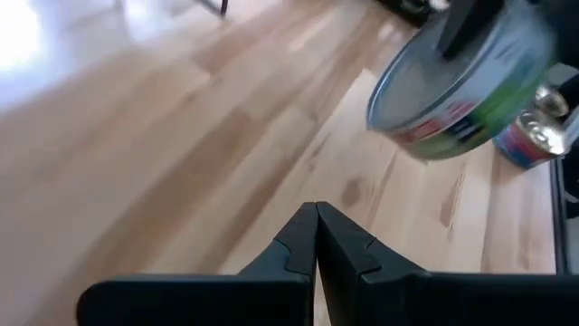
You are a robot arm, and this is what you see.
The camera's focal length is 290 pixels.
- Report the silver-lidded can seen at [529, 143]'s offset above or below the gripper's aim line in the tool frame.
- down 4.9 centimetres
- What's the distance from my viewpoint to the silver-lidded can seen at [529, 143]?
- 38.7 centimetres
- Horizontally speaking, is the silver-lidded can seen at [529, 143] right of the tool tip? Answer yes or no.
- yes
